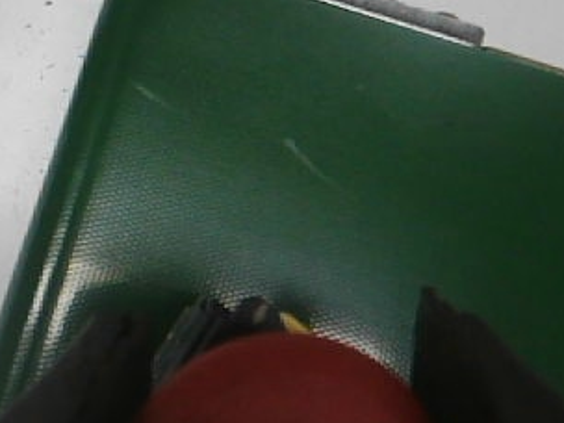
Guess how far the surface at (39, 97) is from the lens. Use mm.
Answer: It's about 247 millimeters away.
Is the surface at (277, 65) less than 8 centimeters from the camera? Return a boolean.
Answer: false
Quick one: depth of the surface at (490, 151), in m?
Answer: Somewhere near 0.191 meters.
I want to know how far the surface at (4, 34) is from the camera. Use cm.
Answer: Its depth is about 24.7 centimeters.
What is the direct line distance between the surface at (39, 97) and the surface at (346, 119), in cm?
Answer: I get 10.0 centimeters.
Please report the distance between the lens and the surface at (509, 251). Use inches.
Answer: It's 7.4 inches away.
